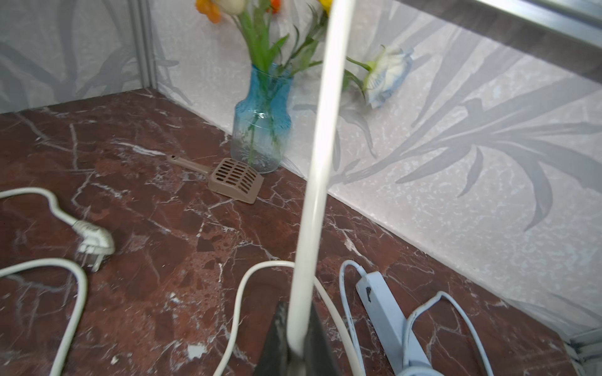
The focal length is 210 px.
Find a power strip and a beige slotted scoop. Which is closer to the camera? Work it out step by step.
Power strip: at (385, 314), depth ~ 29.8 cm
Beige slotted scoop: at (235, 180), depth ~ 42.0 cm
Compare the depths: 29.8 < 42.0
Answer: power strip
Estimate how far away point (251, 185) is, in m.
0.435
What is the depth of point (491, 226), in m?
0.426
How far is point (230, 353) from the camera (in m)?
0.251
